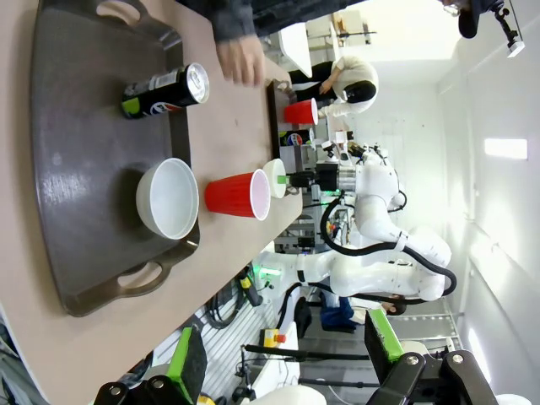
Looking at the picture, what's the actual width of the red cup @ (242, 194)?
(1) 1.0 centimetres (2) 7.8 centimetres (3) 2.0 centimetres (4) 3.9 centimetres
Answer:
(2)
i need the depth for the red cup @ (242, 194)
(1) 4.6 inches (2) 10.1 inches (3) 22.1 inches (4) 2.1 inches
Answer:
(3)
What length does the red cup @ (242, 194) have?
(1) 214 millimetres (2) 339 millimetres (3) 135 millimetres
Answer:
(3)
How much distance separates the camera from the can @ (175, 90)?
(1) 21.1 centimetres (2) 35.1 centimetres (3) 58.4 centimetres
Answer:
(2)
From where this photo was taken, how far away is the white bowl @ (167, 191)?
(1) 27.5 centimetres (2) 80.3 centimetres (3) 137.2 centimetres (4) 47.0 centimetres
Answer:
(4)
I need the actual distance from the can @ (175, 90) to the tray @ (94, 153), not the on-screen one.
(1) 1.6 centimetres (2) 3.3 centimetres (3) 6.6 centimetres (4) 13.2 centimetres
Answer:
(4)
